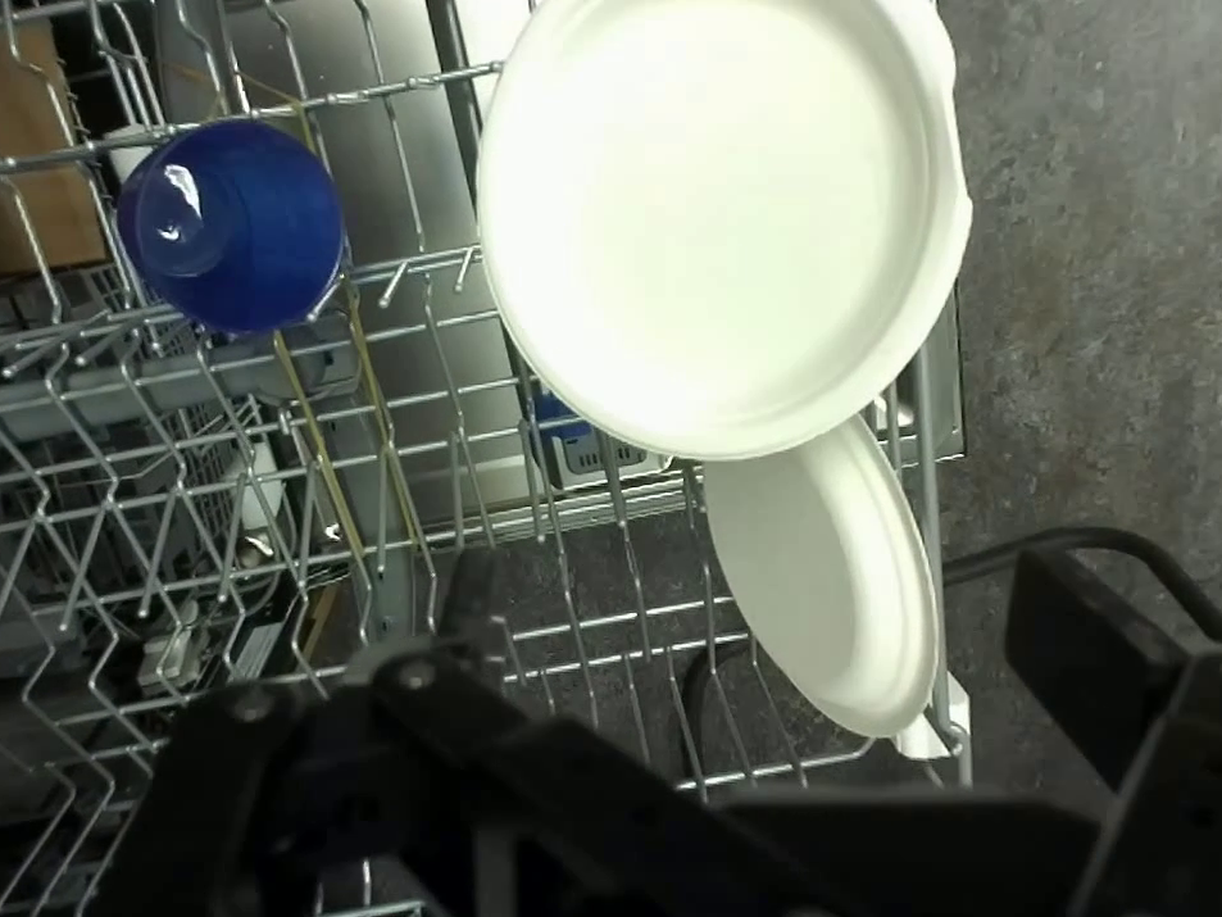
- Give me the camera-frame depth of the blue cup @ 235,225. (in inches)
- Roughly 13.5 inches.
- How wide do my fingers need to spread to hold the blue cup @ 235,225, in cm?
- Roughly 7.7 centimeters.
